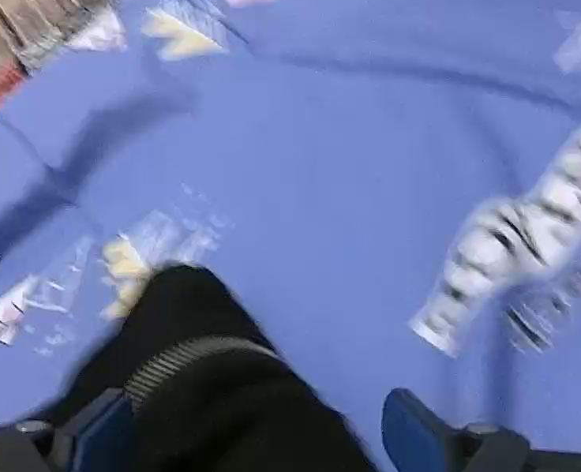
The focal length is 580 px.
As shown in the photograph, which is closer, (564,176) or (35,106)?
(564,176)

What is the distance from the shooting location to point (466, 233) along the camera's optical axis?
0.233 meters

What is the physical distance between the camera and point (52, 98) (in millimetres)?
612

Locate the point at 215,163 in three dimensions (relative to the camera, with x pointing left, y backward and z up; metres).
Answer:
(0.055, -0.430, 0.053)

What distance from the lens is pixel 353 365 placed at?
8.32 inches

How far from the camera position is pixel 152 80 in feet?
1.923

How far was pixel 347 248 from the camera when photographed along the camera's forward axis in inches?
10.48

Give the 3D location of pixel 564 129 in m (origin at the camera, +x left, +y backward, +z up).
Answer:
(-0.127, -0.249, 0.050)

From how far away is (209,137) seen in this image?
0.481 meters

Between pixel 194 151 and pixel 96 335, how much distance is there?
20.1 cm

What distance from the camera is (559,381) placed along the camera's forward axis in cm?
16.3

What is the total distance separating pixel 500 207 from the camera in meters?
0.233

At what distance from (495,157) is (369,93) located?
0.476ft

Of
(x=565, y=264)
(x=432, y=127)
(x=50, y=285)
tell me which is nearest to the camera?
(x=565, y=264)

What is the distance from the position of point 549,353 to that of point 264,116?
0.326 meters

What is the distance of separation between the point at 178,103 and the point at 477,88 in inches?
13.59

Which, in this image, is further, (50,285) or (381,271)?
(50,285)

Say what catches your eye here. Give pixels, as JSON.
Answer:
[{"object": "pants", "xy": [220, 378]}]
